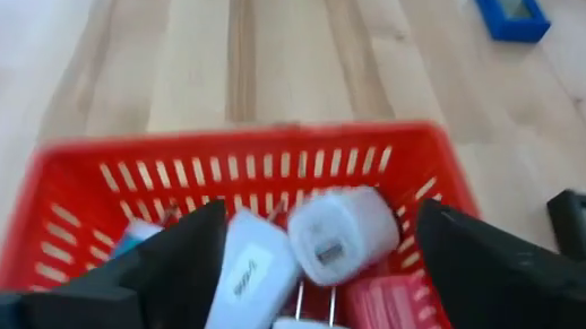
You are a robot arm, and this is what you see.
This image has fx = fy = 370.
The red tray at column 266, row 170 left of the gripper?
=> Yes.
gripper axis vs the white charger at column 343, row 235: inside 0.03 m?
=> Yes.
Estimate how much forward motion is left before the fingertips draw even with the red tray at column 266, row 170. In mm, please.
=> 44 mm forward.
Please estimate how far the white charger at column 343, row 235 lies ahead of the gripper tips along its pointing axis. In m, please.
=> Around 0.014 m forward.
